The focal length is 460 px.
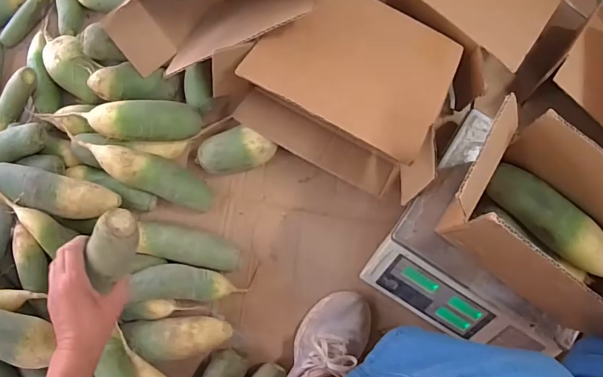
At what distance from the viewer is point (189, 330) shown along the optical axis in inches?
24.28

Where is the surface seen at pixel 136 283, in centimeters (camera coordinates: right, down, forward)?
(-24.4, 14.2, 63.1)

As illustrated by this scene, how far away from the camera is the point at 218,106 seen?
0.730 metres

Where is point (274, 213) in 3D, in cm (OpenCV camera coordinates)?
(-4.3, 3.9, 72.1)

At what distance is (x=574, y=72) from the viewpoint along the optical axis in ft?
2.013

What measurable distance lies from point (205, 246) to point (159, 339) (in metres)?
0.157

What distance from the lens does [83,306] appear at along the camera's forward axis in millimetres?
414

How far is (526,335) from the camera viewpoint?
23.88 inches

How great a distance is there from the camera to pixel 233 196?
2.389ft

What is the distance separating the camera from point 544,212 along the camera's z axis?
49.0 cm

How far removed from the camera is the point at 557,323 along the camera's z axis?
57.7cm

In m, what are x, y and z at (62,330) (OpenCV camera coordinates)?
(-0.249, 0.150, 0.410)

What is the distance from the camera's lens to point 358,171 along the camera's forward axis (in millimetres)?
677
